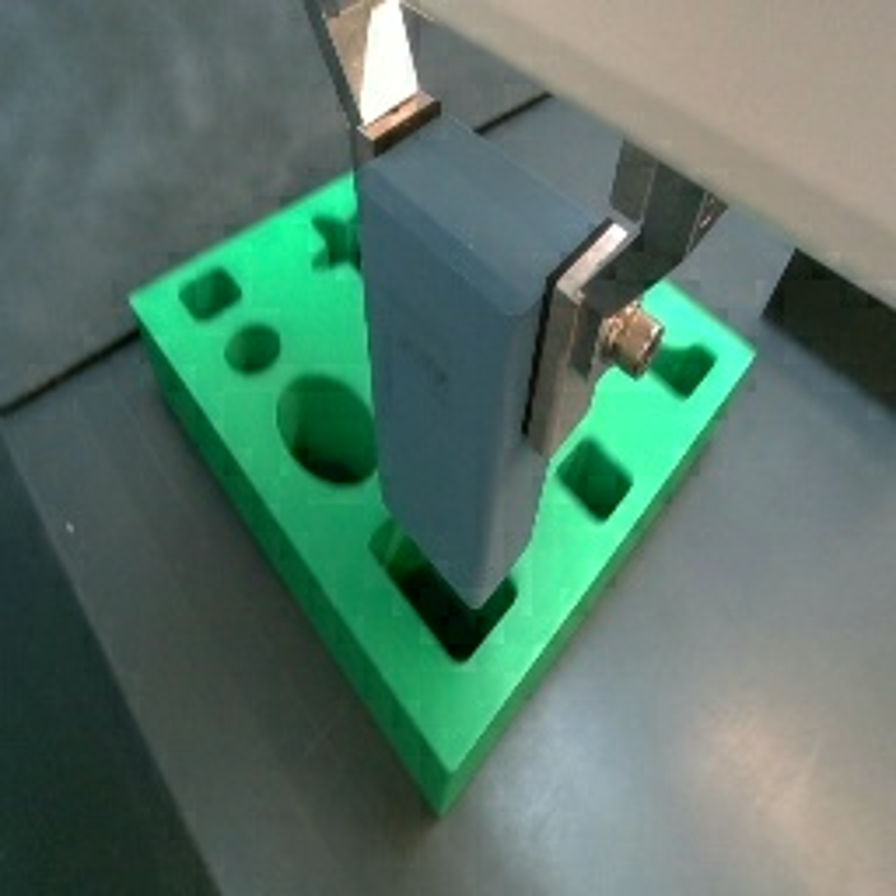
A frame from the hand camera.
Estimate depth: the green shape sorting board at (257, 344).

10.7 inches

